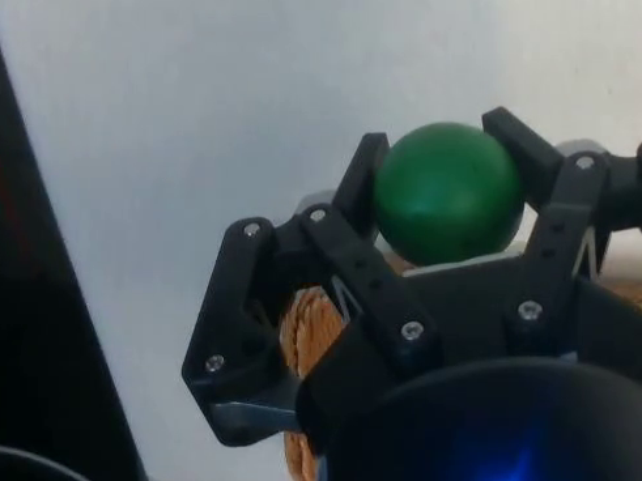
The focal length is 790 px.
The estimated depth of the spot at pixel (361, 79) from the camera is 15.3 in.
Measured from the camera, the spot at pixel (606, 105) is 14.9 in away.
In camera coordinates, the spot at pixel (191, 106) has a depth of 16.4 in.
